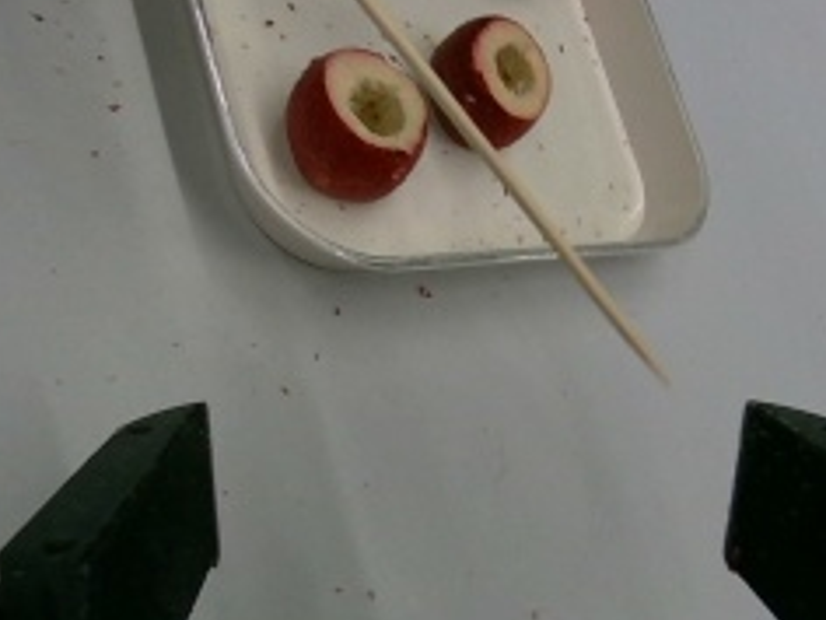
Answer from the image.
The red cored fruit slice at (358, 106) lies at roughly 165 mm from the camera.
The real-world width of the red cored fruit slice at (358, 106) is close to 29 mm.
